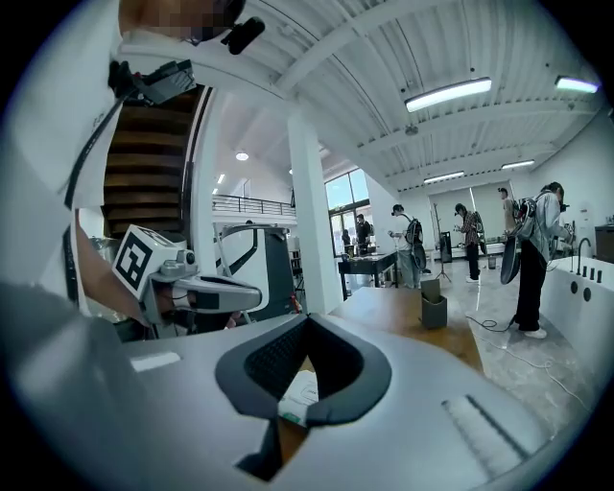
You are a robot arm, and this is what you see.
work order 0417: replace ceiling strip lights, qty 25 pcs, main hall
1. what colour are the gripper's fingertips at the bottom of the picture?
black or dark grey
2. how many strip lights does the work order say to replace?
the work order says to replace 25 strip lights.
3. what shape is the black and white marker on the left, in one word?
square
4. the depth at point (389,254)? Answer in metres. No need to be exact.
Roughly 1.8 metres.
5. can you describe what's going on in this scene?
it's a wide fisheye view from a gripper inside a bright white room with a high ceiling and strip lights. several people are standing around on the right, some wearing backpacks, and there's a white tub nearby. another device with a black and white marker on it is off to the left.
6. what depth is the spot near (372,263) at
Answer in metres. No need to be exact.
I'd say 1.5 metres.
